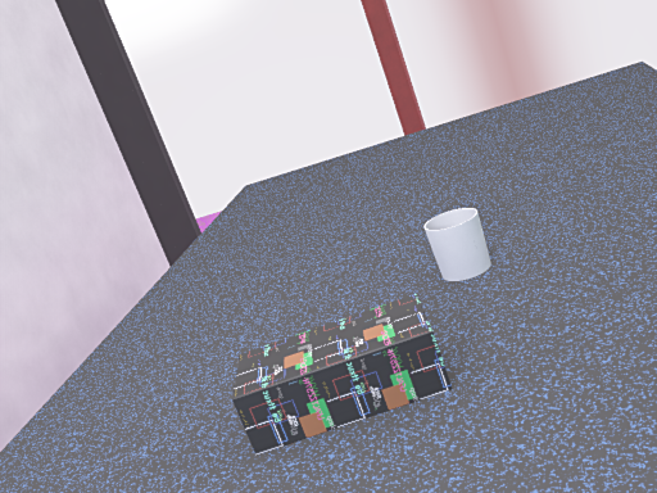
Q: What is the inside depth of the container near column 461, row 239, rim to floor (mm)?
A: 45 millimeters
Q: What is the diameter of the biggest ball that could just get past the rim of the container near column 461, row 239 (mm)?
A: 43 millimeters
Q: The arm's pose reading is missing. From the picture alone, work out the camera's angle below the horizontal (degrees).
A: 16°
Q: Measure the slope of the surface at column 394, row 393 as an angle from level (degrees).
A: 90°
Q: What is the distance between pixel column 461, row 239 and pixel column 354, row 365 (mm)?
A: 194 millimeters
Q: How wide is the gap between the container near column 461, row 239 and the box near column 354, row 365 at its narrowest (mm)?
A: 108 millimeters
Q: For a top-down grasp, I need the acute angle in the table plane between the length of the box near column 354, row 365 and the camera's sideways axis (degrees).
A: 3°
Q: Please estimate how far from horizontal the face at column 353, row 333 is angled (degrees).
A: 0°
